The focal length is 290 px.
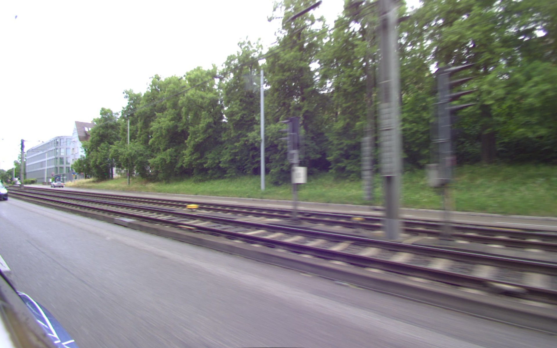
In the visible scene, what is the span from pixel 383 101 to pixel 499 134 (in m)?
27.9

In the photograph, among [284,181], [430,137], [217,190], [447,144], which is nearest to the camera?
[447,144]

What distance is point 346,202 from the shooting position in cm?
1905

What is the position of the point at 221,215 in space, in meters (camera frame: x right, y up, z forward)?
(-2.09, -1.64, 11.42)

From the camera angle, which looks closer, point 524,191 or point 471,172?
point 524,191

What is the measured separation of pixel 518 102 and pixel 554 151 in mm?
10548

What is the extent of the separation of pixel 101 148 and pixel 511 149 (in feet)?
207

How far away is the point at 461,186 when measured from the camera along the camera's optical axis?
16.9m

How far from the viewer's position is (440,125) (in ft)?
20.6

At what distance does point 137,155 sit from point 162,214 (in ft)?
107

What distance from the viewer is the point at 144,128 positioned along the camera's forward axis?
1808 inches

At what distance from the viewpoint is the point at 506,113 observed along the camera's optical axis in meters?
25.2

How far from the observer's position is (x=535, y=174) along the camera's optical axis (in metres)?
15.8

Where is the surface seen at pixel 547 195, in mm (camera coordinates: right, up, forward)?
(13195, -1044, 13953)

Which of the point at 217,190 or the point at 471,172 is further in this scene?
the point at 217,190

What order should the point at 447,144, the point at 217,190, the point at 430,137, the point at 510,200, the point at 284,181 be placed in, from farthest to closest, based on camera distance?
the point at 217,190, the point at 284,181, the point at 430,137, the point at 510,200, the point at 447,144

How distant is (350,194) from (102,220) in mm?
14850

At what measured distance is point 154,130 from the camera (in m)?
38.2

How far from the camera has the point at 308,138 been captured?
84.1 feet

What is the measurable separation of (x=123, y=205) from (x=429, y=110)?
21573 mm

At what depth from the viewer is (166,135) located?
4070 centimetres

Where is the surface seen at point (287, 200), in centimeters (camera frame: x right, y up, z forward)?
(102, -206, 2219)

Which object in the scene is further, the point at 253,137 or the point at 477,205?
the point at 253,137
